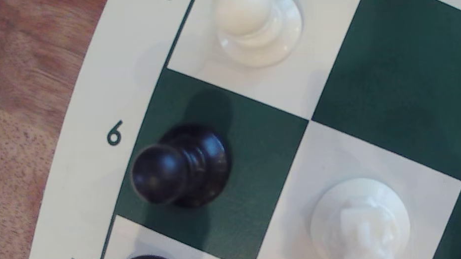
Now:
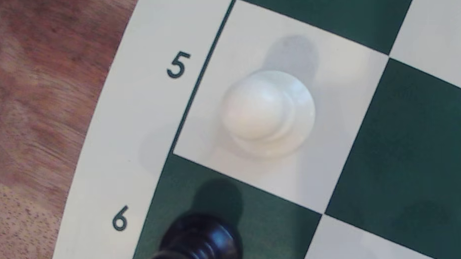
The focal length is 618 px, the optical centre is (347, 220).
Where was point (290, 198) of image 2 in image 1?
[278, 105]
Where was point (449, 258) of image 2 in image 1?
[433, 163]
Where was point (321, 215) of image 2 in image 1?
[308, 121]
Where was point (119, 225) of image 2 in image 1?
[114, 140]
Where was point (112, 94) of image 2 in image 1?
[110, 17]
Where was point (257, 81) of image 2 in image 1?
out of view
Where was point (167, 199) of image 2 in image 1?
[160, 112]
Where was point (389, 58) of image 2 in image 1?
out of view
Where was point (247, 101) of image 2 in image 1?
out of view
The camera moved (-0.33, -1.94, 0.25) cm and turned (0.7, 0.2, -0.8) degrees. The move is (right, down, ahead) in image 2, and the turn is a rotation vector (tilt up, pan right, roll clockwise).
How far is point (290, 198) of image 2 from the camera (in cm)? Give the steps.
In image 1: (278, 105)
Lens distortion: small
Corrected for the turn = (278, 105) rotated by (-0.7, -0.2, 0.8) degrees = (278, 112)
Parallax in y = 112 - 198 = -86 px
Pixels from centre = 112 - 220 = -108 px
Depth = (focal length · move down - pixels from centre · move ahead) / parallax = (618 · (-1.94) - (-108) · 0.25) / (-86) = (-1198.92 - (-27)) / (-86) = -1171.92 / (-86) = 13.6 cm
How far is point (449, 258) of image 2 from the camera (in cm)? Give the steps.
In image 1: (433, 163)
Lens distortion: small
Corrected for the turn = (433, 163) rotated by (-0.7, -0.2, 0.8) degrees = (431, 172)
Parallax in y = 172 - 258 = -86 px
Pixels from centre = 172 - 220 = -48 px
Depth = (focal length · move down - pixels from centre · move ahead) / parallax = (618 · (-1.94) - (-48) · 0.25) / (-86) = (-1198.92 - (-12)) / (-86) = -1186.92 / (-86) = 13.8 cm
